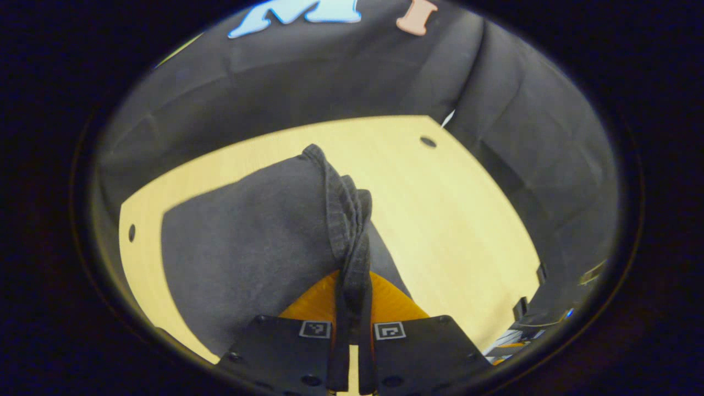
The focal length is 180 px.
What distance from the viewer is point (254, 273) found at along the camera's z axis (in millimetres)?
129

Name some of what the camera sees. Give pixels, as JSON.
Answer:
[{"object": "dark grey jeans", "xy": [247, 236]}, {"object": "bunched cuffs", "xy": [350, 219]}, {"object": "light wooden table", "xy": [451, 219]}]

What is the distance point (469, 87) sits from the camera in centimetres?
50.4
